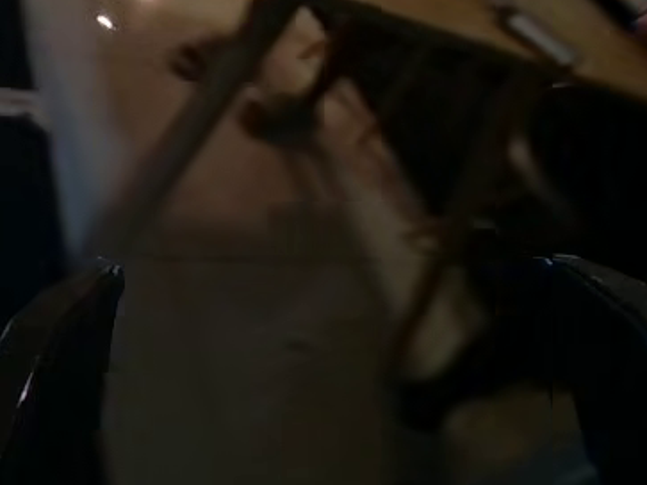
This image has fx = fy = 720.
<question>how about point [65, 298], is it farther than 20 cm from the camera</question>
<answer>no</answer>
<question>Depth estimate for point [628, 72], please. Use a full sentence.</question>
<answer>The image puts point [628, 72] at a depth of 103.4 cm.</answer>
<question>Give the depth of point [605, 295] relative to the camera. Use a full sentence.</question>
<answer>In this image, the depth of point [605, 295] is roughly 9.6 cm.</answer>
